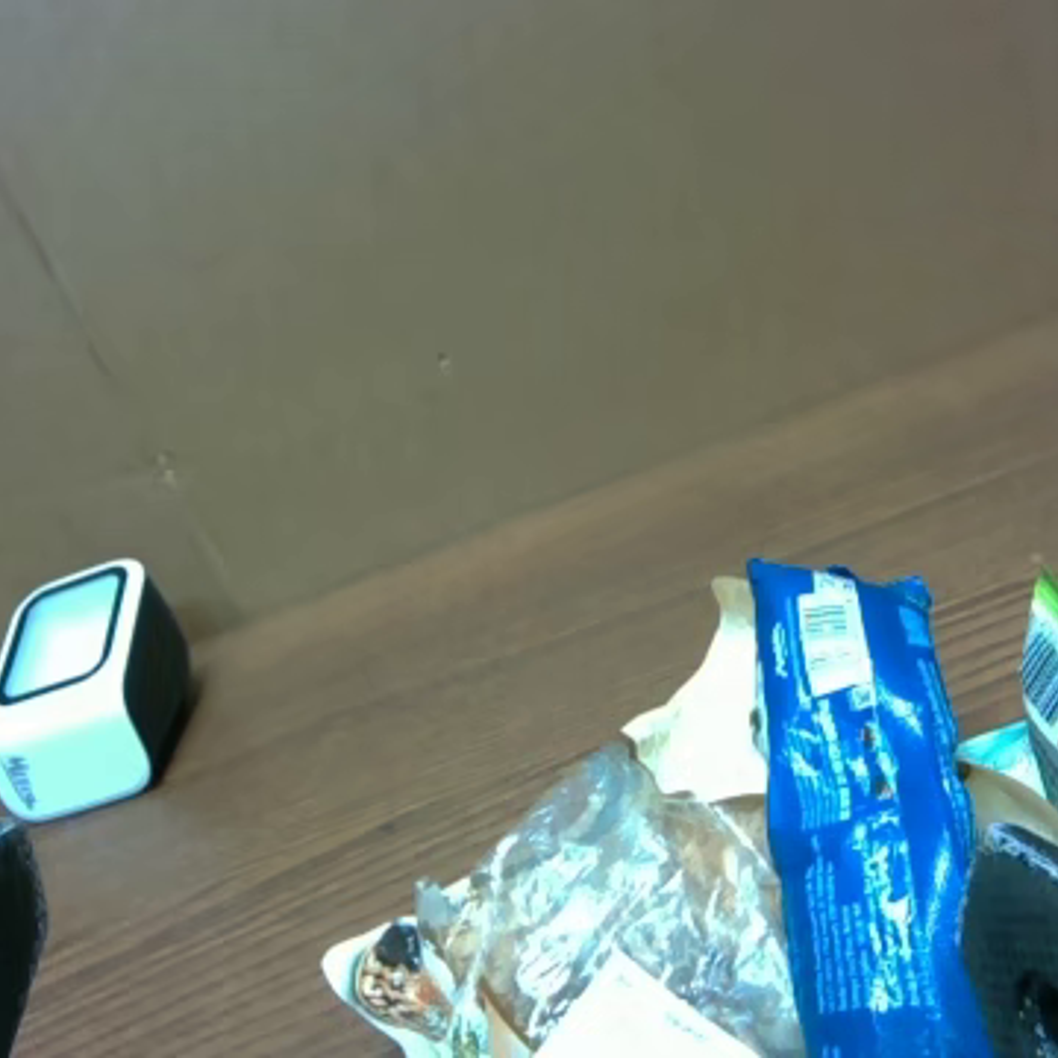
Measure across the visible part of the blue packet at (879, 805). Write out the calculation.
Actual span ≈ 5.1 cm
Edges: (767, 814), (966, 799)
Span in pixels = √((966 − 767)² + (814 − 799)²) = 200 px
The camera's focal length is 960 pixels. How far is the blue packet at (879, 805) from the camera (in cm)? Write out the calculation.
Distance from the camera = focal length × actual span ÷ span in pixels = 960 × 5.1 ÷ 200 = 24.5 cm
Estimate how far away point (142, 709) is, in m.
0.512
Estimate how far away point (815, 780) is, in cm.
25.6
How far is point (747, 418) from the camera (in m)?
0.640
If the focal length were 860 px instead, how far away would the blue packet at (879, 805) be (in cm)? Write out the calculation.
Distance from the camera = focal length × actual span ÷ span in pixels = 860 × 5.1 ÷ 200 = 21.9 cm
